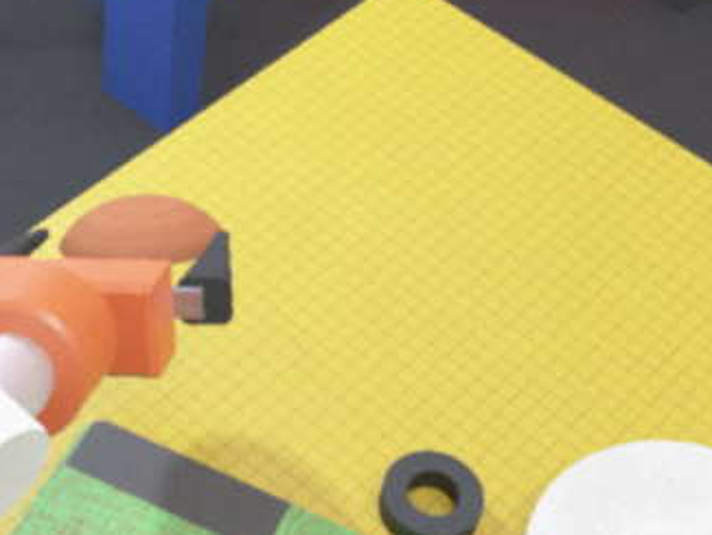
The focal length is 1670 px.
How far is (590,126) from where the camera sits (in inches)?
49.96

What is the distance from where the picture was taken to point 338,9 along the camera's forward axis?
2.720m

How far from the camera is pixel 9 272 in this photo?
2.577 ft

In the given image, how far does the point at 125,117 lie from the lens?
2.495m

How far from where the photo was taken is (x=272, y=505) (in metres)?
1.010

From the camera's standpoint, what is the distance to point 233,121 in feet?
4.014

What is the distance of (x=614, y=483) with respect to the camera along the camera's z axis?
1.037 meters

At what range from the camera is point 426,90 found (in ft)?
4.173

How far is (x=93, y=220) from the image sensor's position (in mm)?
951
